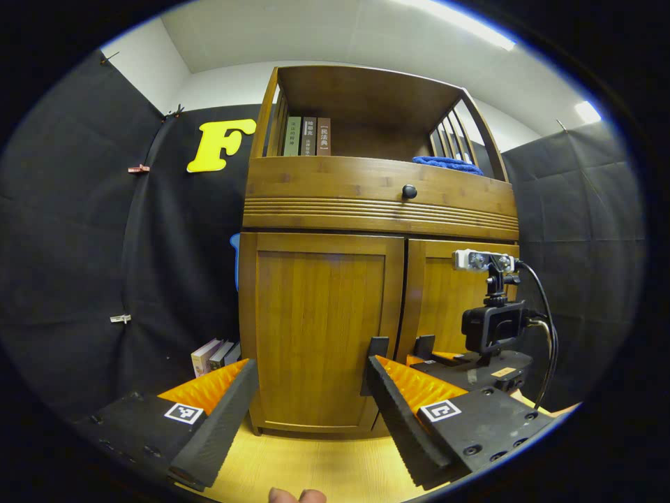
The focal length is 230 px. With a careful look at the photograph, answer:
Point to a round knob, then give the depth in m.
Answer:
(409,191), 0.344 m

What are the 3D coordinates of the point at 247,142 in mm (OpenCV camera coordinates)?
(-350, -524, 778)

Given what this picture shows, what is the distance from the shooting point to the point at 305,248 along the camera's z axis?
0.355 meters

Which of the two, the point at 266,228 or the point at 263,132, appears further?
the point at 263,132

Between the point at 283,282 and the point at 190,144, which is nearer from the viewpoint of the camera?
the point at 283,282

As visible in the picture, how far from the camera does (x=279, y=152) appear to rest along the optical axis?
53.2cm

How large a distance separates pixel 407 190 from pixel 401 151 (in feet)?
1.770

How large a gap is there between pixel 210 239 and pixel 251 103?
0.769 m

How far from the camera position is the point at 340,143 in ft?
2.376

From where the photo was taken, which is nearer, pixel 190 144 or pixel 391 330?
pixel 391 330

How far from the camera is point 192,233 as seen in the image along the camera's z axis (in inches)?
28.76

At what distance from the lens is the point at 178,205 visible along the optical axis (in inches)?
28.05

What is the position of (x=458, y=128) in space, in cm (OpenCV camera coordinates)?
(44.4, -47.7, 57.1)

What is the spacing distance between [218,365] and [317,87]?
94.9 cm

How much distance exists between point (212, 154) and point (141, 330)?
92.9 cm

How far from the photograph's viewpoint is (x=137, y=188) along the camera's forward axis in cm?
64.2

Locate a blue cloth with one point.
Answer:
[447,164]

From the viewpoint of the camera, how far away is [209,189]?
2.443ft

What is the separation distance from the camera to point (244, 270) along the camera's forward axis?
0.349m
